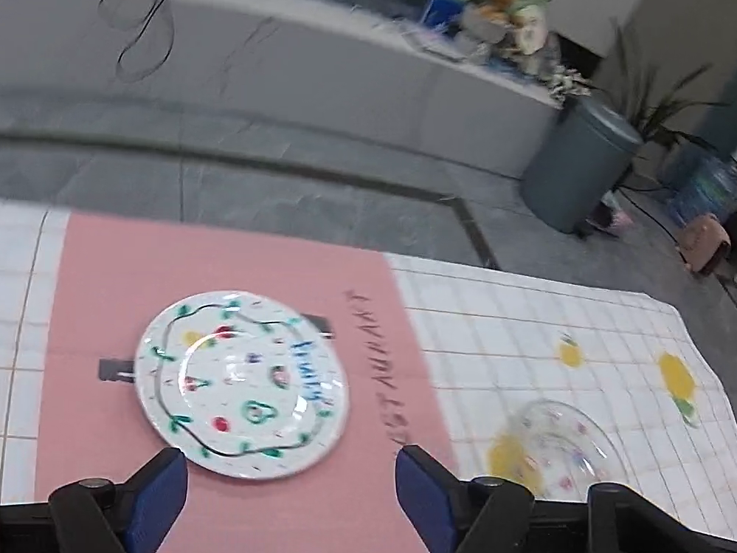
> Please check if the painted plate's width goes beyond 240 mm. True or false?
false
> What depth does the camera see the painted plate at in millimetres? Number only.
357
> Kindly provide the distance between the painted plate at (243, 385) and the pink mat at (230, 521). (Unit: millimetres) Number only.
93
